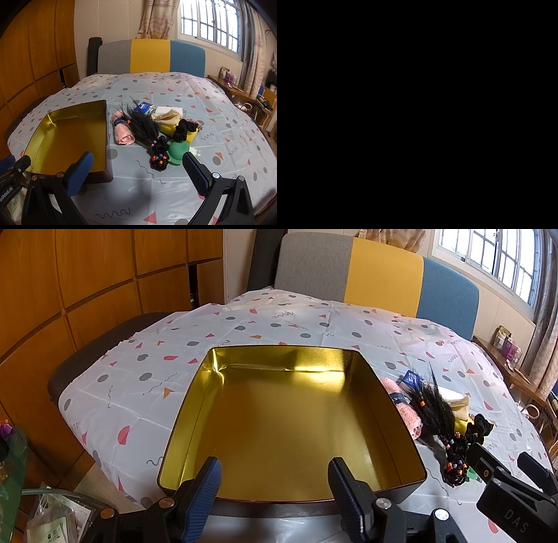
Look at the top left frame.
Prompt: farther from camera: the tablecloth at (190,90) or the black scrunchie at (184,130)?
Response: the tablecloth

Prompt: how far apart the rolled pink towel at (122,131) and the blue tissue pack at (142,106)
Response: 15.1 cm

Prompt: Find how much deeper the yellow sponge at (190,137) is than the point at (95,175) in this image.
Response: 10.4 cm

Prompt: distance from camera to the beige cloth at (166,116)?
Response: 29.6 cm

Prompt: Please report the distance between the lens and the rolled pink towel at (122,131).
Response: 26.2 cm

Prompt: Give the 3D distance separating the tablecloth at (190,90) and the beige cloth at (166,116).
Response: 38.1 cm

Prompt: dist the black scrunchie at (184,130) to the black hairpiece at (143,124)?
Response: 9.9 cm

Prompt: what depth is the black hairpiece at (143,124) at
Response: 25.6 cm

